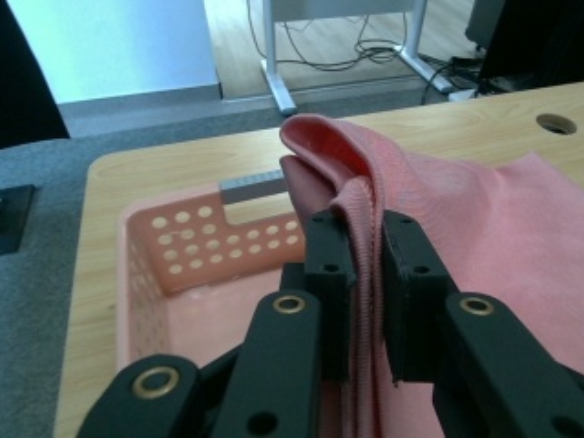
### Is pixel (115, 125) more than 0.8 meters from where the picture was taken? (yes/no)
Yes

### Depth to the basket at (185, 265), please.
0.3 meters

### Which sits in front relative to the camera, pixel (449, 139) or pixel (17, 265)?
Pixel (449, 139)

### What's the camera depth reading for pixel (97, 389)?
0.3 meters

### Depth estimate for pixel (64, 254), please.
1.2 meters

### Checking: how far is the basket at (185, 265) from pixel (449, 139)?
0.3 meters

